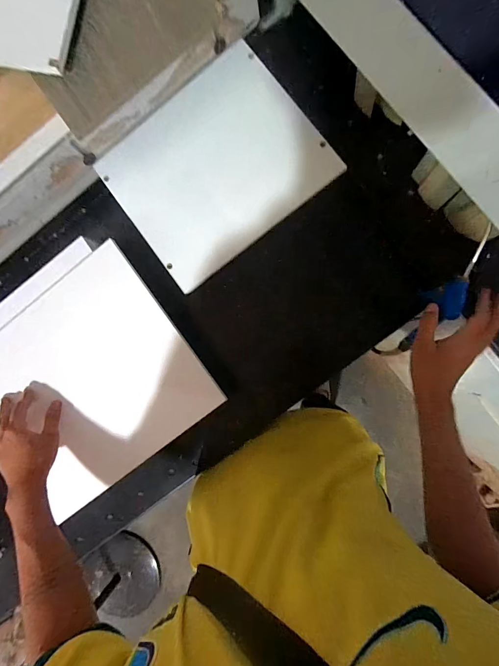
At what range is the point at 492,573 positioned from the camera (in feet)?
1.248

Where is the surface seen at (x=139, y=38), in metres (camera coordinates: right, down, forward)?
(-0.174, -0.465, 0.526)

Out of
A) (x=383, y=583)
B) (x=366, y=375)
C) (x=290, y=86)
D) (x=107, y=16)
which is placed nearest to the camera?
(x=383, y=583)

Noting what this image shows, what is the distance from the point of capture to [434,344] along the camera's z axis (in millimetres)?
472

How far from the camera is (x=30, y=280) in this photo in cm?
61.4

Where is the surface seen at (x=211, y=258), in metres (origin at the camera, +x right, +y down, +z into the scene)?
(-0.073, -0.143, 0.636)

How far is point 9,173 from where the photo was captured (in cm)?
55.6

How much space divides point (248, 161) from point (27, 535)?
67.1cm

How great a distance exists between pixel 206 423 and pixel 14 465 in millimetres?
312

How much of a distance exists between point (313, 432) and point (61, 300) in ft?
1.698

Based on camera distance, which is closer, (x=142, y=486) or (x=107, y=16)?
(x=107, y=16)

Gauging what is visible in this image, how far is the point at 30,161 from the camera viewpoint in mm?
555

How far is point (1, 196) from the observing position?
559mm

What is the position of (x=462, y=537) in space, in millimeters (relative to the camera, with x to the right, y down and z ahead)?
(265, 254, 414)

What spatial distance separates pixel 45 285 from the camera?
0.613 m

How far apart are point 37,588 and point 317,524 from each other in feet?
1.166

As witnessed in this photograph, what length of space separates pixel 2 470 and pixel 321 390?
1.121 m

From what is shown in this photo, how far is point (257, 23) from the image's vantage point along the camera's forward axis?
561 millimetres

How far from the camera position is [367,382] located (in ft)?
4.630

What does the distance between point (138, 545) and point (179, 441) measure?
3.766ft

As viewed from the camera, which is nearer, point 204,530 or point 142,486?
point 204,530

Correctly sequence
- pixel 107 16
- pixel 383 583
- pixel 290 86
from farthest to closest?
pixel 290 86 → pixel 107 16 → pixel 383 583
